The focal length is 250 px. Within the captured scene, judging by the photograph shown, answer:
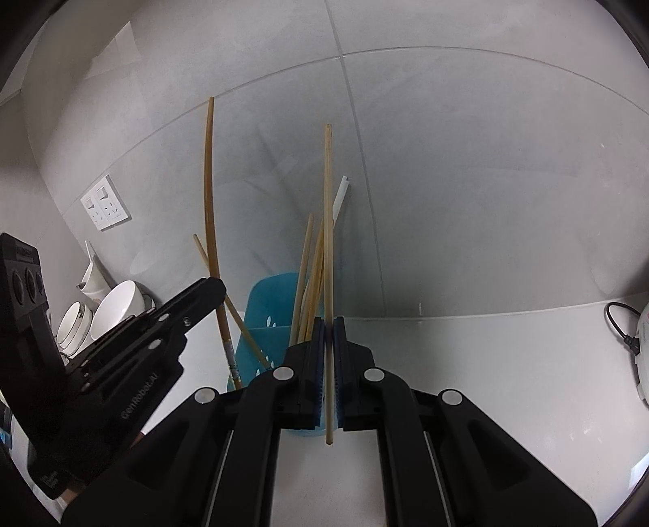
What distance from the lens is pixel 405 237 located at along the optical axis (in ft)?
0.805

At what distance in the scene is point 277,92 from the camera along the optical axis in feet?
0.543

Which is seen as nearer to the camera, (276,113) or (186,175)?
(276,113)

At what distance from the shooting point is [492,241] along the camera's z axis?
22.3 centimetres

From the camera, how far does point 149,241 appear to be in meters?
0.334

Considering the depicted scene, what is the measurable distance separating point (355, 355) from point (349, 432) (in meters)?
0.215

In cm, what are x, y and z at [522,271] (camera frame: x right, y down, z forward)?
(23.3, 0.8, 23.9)

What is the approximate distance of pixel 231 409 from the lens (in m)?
0.070

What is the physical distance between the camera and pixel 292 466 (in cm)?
21.9

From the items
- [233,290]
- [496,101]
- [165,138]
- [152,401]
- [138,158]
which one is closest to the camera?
[152,401]

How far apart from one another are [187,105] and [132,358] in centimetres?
22.6

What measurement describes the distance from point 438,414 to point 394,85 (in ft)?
0.656

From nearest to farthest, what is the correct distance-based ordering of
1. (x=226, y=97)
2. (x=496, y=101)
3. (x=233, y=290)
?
(x=496, y=101) < (x=226, y=97) < (x=233, y=290)

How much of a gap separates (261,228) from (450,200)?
0.201 meters

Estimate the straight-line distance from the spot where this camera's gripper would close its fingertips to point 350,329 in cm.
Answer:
22.8

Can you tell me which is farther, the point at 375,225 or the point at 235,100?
the point at 375,225

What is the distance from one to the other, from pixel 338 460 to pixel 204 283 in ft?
0.785

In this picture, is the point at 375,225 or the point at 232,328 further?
the point at 232,328

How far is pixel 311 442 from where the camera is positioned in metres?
0.240

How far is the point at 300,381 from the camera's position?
0.081 metres

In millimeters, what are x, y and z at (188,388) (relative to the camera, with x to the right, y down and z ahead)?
(-229, 200, 320)

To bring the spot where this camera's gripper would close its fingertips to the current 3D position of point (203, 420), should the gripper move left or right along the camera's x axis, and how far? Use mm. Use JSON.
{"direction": "left", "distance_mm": 39}

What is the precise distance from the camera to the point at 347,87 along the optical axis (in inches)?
6.13

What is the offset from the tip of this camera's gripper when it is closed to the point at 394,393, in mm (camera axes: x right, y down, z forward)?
(19, 5, -58)

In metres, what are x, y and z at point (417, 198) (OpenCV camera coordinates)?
(0.079, -0.060, 0.212)

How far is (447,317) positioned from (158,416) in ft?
1.570

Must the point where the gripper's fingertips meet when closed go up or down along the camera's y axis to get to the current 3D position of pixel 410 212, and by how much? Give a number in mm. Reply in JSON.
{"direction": "up", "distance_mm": 86}
